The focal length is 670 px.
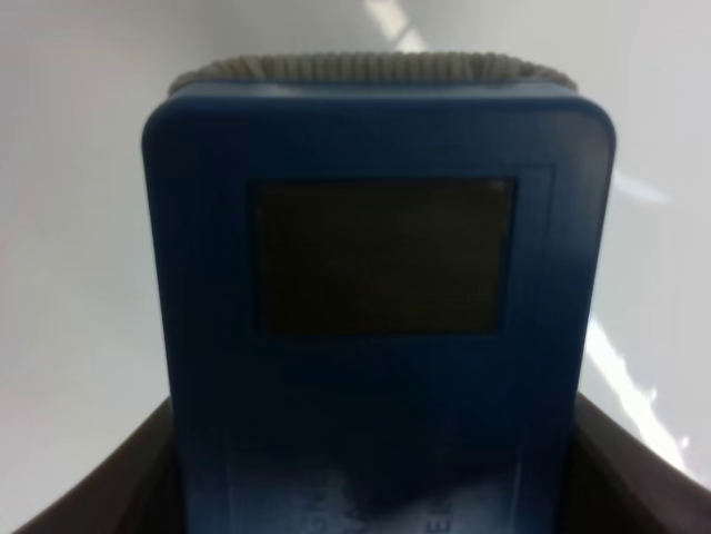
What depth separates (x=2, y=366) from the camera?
19.7cm

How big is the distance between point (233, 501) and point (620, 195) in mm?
155

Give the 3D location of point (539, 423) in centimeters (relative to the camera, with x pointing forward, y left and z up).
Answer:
(8.9, -2.4, -2.0)

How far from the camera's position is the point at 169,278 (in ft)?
0.263

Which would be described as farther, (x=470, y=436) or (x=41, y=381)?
(x=41, y=381)

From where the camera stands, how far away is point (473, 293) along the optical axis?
8.2 centimetres

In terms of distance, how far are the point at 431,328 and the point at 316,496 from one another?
0.028 metres

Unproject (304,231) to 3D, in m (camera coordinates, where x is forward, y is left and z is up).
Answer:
(0.079, 0.006, 0.004)

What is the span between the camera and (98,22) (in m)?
0.171

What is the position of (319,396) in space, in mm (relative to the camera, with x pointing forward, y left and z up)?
(86, 5, -16)

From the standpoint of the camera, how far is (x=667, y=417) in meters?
0.231

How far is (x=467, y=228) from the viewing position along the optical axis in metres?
0.080

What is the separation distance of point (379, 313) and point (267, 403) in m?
0.019

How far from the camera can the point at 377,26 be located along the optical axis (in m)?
0.178

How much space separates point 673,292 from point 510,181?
0.160 metres

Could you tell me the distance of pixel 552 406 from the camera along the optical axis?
88 millimetres

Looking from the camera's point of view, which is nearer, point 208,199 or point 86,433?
point 208,199

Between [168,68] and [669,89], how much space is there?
0.453ft

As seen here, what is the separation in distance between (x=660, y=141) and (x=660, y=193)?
0.050 ft

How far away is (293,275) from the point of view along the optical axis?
0.264 ft

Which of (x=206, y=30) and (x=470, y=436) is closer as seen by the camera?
(x=470, y=436)
